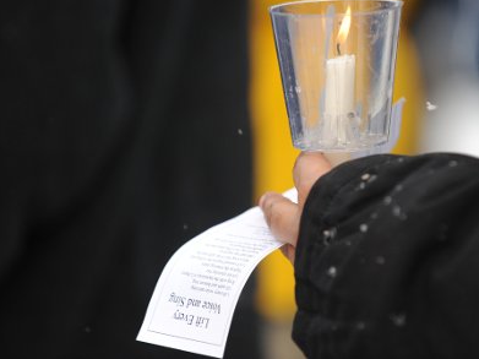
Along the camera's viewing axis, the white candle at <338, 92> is 701 millimetres out.
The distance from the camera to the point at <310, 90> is 715 millimetres.
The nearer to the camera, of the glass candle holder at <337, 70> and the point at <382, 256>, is the point at <382, 256>.
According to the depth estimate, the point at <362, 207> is 631 millimetres from the camera.
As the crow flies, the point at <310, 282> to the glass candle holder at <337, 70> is 128 millimetres.
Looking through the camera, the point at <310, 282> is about 640 millimetres away.
